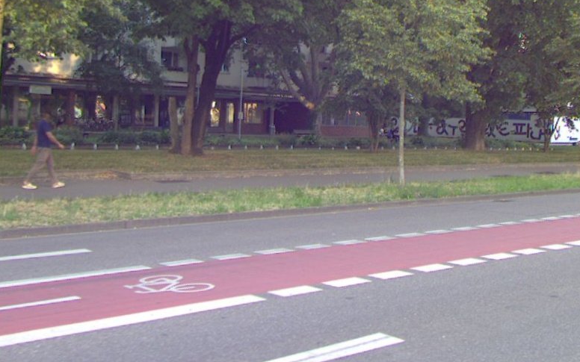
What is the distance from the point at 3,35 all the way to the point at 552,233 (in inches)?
342

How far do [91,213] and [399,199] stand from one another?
688 centimetres

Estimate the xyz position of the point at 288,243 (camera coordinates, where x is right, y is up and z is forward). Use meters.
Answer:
(-0.03, -0.80, 9.94)

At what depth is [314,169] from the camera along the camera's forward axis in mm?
22120

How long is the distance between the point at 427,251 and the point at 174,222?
456 cm

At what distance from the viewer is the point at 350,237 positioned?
10592 millimetres

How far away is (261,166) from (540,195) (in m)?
7.62

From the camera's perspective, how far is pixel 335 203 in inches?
581

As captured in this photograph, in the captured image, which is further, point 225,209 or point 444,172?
point 444,172

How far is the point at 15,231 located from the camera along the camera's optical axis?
34.3ft

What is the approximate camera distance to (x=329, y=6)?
22553mm

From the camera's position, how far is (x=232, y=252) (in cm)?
913

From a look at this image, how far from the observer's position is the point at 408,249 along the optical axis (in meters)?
9.60

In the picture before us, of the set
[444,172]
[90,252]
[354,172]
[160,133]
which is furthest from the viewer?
[160,133]

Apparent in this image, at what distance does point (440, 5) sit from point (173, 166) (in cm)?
792

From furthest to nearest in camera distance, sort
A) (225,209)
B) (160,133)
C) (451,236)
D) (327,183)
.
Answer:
(160,133) → (327,183) → (225,209) → (451,236)

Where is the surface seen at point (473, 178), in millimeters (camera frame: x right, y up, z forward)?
(5470, 104, 22392)

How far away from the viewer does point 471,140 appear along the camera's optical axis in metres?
33.0

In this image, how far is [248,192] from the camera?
16135 mm

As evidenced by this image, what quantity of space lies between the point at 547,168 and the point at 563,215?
50.0 feet

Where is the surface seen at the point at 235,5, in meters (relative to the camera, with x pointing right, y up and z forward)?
(-1.37, 4.26, 18.43)

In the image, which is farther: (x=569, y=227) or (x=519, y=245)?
(x=569, y=227)

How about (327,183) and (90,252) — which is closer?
(90,252)
